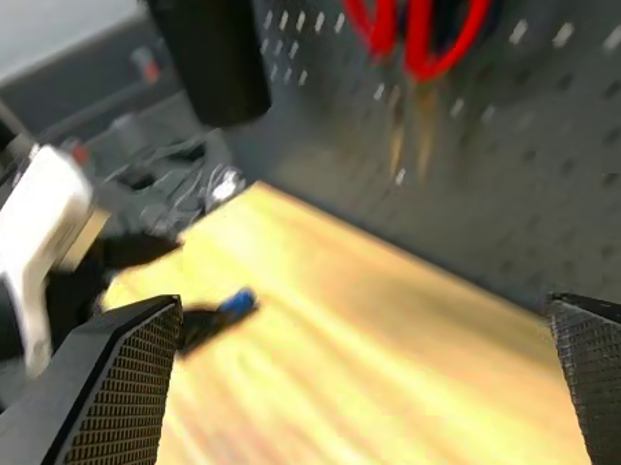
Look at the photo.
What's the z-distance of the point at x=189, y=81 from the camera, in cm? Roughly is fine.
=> Around 38 cm
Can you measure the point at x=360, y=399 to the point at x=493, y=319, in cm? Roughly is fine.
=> Around 12 cm
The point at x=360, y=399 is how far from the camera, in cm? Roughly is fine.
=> Around 38 cm
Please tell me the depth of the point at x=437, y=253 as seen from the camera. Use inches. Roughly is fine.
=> Around 18 in
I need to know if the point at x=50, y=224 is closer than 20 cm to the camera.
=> No
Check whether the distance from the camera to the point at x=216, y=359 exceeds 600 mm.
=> No
